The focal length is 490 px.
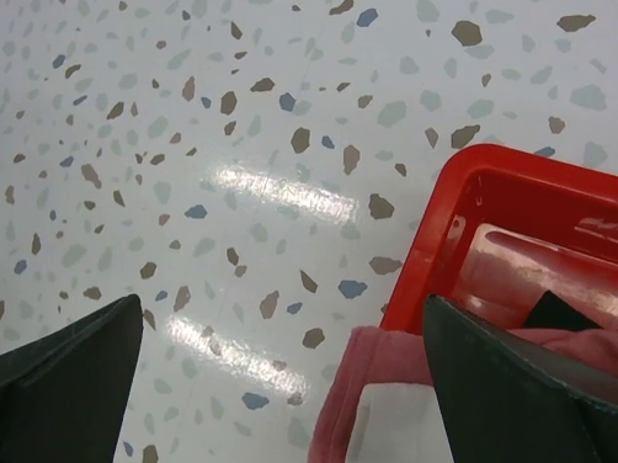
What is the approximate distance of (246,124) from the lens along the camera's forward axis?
1.211 feet

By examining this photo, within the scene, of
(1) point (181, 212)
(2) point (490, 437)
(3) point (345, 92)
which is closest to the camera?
(2) point (490, 437)

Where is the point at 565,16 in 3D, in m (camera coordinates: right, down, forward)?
(0.158, -0.132, 0.308)

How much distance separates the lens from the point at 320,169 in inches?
13.51

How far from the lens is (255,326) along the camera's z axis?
0.34 metres

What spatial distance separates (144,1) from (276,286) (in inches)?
11.21

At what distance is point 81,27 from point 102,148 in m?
0.13

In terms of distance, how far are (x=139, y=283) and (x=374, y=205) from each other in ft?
0.64

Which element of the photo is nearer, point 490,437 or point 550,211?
point 490,437

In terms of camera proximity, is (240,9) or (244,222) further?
(240,9)

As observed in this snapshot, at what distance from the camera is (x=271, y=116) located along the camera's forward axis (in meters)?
0.36

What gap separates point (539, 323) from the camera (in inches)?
9.45

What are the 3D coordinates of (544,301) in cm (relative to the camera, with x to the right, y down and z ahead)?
(11.4, 3.4, 23.9)

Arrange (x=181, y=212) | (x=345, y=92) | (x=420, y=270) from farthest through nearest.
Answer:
(x=181, y=212) > (x=345, y=92) > (x=420, y=270)

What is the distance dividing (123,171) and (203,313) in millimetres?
143

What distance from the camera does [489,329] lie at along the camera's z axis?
0.11m

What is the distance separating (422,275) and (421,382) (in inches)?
2.23

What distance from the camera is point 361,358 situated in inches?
7.56

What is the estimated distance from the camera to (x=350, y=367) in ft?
0.64

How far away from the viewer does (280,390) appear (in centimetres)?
32.3

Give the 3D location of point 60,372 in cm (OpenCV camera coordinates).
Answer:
(-4.9, 2.8, 9.2)

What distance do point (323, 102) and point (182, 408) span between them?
0.24 meters

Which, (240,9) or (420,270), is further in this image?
(240,9)
